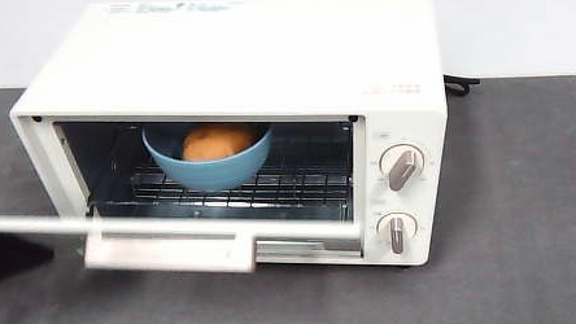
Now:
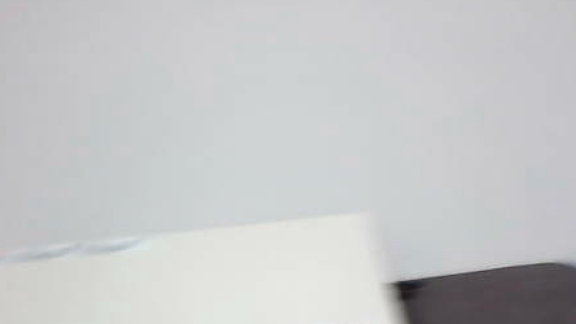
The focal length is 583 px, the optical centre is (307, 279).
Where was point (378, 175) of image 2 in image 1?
out of view
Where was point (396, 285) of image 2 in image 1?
[457, 81]
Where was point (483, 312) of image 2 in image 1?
[533, 113]
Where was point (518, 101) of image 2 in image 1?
out of view
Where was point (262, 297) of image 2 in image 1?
[335, 57]
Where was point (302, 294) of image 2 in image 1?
[368, 57]
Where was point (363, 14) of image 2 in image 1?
out of view
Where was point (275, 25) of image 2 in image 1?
out of view
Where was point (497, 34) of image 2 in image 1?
out of view
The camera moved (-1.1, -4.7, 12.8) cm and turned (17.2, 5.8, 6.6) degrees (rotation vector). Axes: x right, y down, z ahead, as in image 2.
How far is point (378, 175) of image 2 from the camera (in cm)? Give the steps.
Match in image 1: out of view, so can't triangulate
Depth ≈ 71.9 cm
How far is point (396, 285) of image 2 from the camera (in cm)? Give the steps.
Match in image 1: (457, 81)
Lens distortion: small
Corrected for the turn = (457, 81) rotated by (-17.2, -5.8, -6.6) degrees = (377, 254)
Disparity in y = 254 - 285 = -31 px
Pixels from centre = 254 - 279 = -25 px
Depth = (focal length × move down - pixels from centre × move ahead) / disparity = (583 × (-4.7) - (-25) × 12.8) / (-31) = (-2740.1 - (-320)) / (-31) = -2420.1 / (-31) = 78.1 cm
